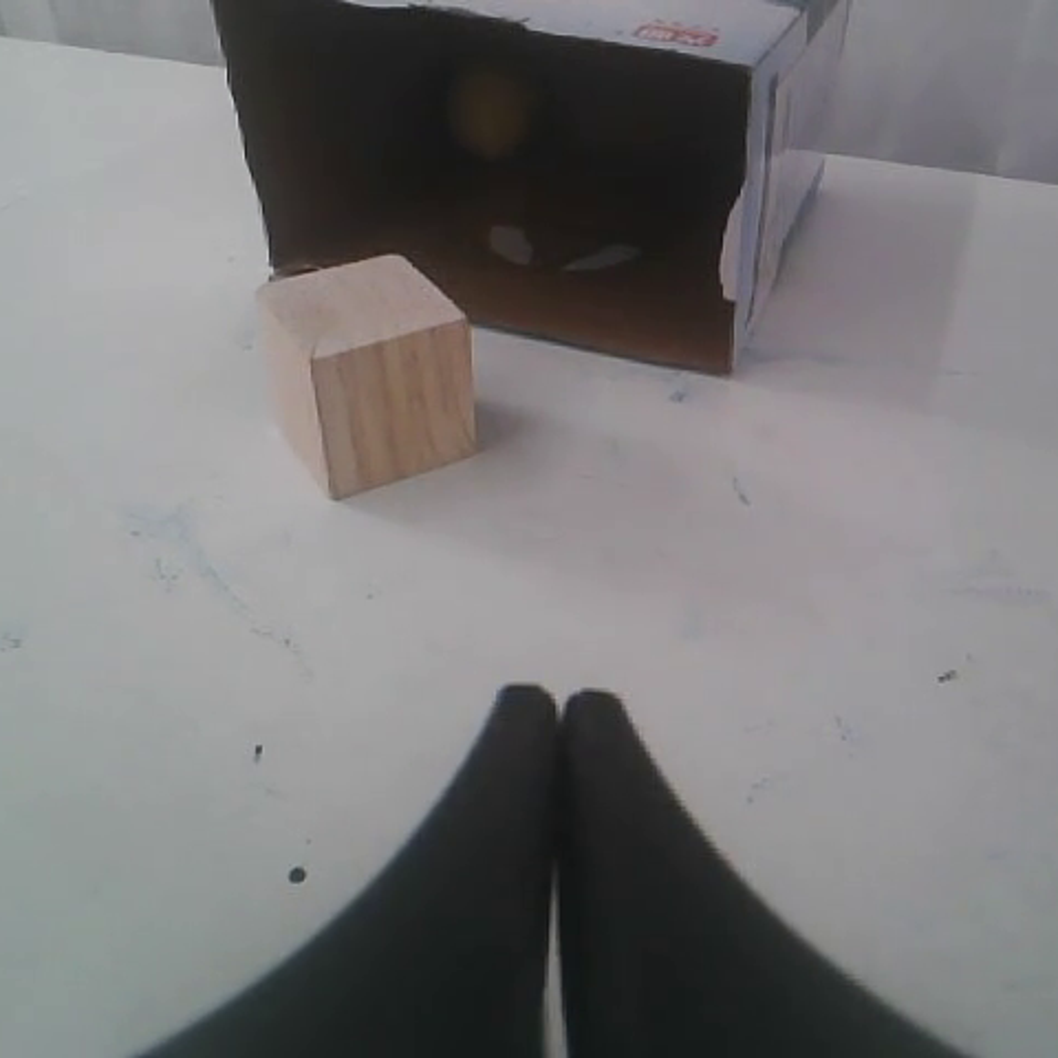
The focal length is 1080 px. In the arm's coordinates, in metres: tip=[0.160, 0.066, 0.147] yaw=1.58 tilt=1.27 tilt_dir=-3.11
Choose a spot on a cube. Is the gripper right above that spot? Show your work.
Cube: pixel (371, 371)
Going straight down, the gripper lands: below the image
Offset right in the image ≈ -0.069 m
Offset up in the image ≈ 0.245 m
Image right, in the arm's axes = (cos(yaw), sin(yaw)) = (cos(1.58), sin(1.58)) = (-0.009, 1.000)
Image up, in the arm's axes = (-sin(yaw), cos(yaw)) = (-1.000, -0.009)
Move = offset right × image right + offset up × image up = -0.069 × (-0.009, 1.000) + 0.245 × (-1.000, -0.009) = (-0.244, -0.071) m
New position = tip + move = (0.160, 0.066) + (-0.244, -0.071) = (-0.084, -0.005) m
Distance to move = √((-0.244)² + (-0.071)²) = 0.254 m
Lined up (within 0.02 m)? 0.254 ≥ 0.02, so no
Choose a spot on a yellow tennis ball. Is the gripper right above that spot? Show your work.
Yellow tennis ball: pixel (492, 104)
Going straight down, the gripper lands: below the image
Offset right in the image ≈ -0.029 m
Offset up in the image ≈ 0.368 m
Image right, in the arm's axes = (cos(yaw), sin(yaw)) = (cos(1.58), sin(1.58)) = (-0.009, 1.000)
Image up, in the arm's axes = (-sin(yaw), cos(yaw)) = (-1.000, -0.009)
Move = offset right × image right + offset up × image up = -0.029 × (-0.009, 1.000) + 0.368 × (-1.000, -0.009) = (-0.368, -0.032) m
New position = tip + move = (0.160, 0.066) + (-0.368, -0.032) = (-0.208, 0.034) m
Distance to move = √((-0.368)² + (-0.032)²) = 0.369 m
Lined up (within 0.02 m)? 0.369 ≥ 0.02, so no
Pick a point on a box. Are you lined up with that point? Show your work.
Box: pixel (519, 179)
Going straight down, the gripper lands: below the image
Offset right in the image ≈ -0.021 m
Offset up in the image ≈ 0.365 m
Image right, in the arm's axes = (cos(yaw), sin(yaw)) = (cos(1.58), sin(1.58)) = (-0.009, 1.000)
Image up, in the arm's axes = (-sin(yaw), cos(yaw)) = (-1.000, -0.009)
Move = offset right × image right + offset up × image up = -0.021 × (-0.009, 1.000) + 0.365 × (-1.000, -0.009) = (-0.365, -0.024) m
New position = tip + move = (0.160, 0.066) + (-0.365, -0.024) = (-0.205, 0.042) m
Distance to move = √((-0.365)² + (-0.024)²) = 0.366 m
Lined up (within 0.02 m)? 0.366 ≥ 0.02, so no
